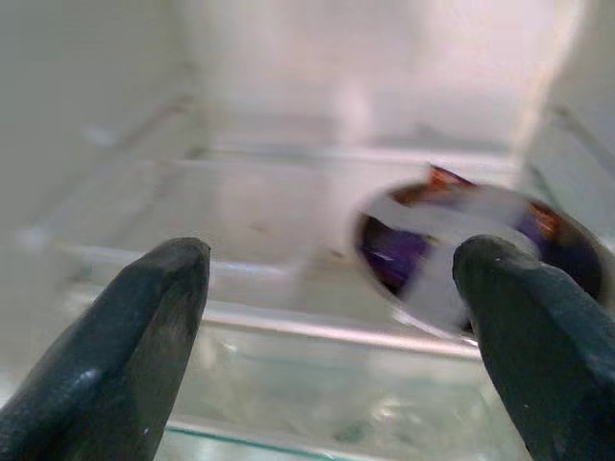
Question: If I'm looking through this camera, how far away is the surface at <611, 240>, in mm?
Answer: 248 millimetres.

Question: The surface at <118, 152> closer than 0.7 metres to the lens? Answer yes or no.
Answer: Yes.

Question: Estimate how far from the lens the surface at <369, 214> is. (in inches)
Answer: 11.0 inches.

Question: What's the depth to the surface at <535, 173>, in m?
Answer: 0.369 metres.

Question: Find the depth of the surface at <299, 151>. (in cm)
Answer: 46.7 centimetres.

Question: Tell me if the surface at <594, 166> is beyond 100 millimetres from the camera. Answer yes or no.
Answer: Yes.

